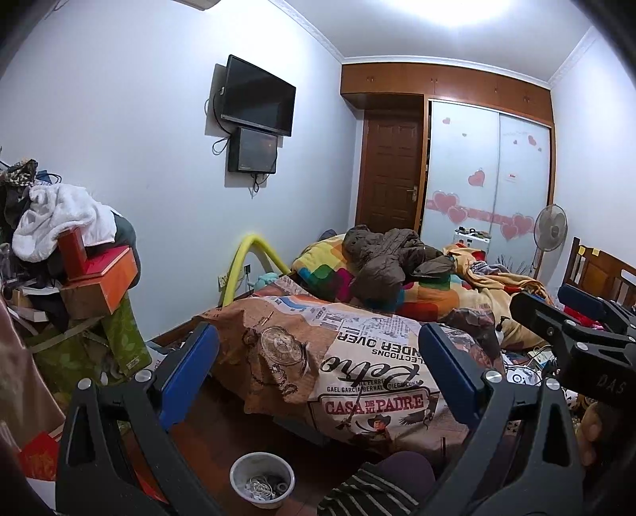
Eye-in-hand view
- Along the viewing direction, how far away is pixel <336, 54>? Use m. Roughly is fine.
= 2.1
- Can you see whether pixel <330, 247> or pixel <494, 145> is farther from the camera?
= pixel <494, 145>
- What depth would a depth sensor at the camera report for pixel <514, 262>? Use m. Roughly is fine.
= 2.0
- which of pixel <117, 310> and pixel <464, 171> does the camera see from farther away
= pixel <464, 171>
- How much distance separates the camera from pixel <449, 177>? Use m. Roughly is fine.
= 2.2
